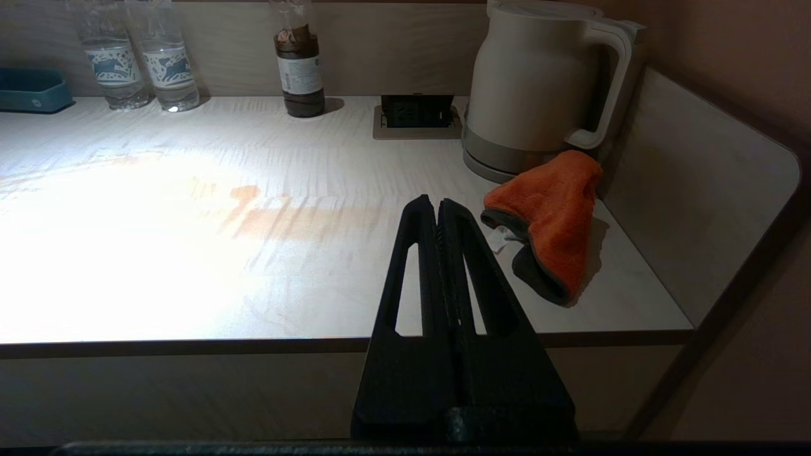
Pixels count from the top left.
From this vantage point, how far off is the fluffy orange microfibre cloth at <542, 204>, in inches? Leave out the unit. 14.5
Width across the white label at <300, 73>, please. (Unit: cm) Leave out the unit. 5.8
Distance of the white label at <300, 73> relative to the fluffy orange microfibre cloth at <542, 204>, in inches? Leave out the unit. 16.9
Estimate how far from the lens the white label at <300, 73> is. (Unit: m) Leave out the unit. 0.610
